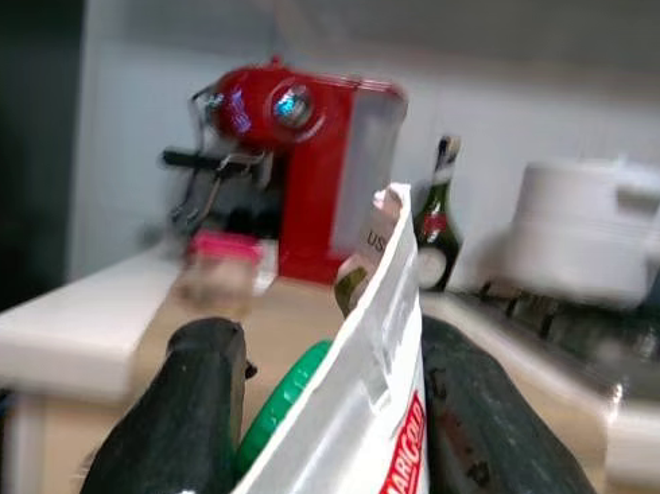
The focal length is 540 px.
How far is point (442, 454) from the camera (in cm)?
7.0
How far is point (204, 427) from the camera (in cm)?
6.5
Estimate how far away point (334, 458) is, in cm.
6.3
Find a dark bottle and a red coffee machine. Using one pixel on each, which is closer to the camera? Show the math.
Dark bottle: pixel (439, 245), depth ≈ 81.7 cm
Red coffee machine: pixel (329, 128), depth ≈ 69.5 cm
Comparison: 69.5 < 81.7
Closer to the camera: red coffee machine
